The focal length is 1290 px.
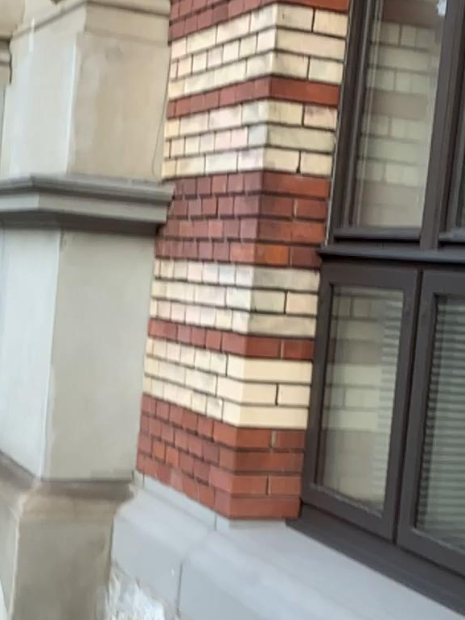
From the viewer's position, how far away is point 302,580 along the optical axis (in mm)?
3310

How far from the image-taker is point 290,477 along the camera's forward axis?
12.9 ft

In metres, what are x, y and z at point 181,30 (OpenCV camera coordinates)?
(-0.18, -0.95, 4.41)

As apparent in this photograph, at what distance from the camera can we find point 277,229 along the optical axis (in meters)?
3.86

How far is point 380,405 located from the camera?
13.3 feet

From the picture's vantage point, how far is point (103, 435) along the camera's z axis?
4673 millimetres

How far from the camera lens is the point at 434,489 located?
3.81m

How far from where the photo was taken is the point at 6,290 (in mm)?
4785

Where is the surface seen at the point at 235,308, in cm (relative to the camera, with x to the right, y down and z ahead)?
(1, 0, 400)

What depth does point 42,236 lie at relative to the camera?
4641mm

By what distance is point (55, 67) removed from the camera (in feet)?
15.8
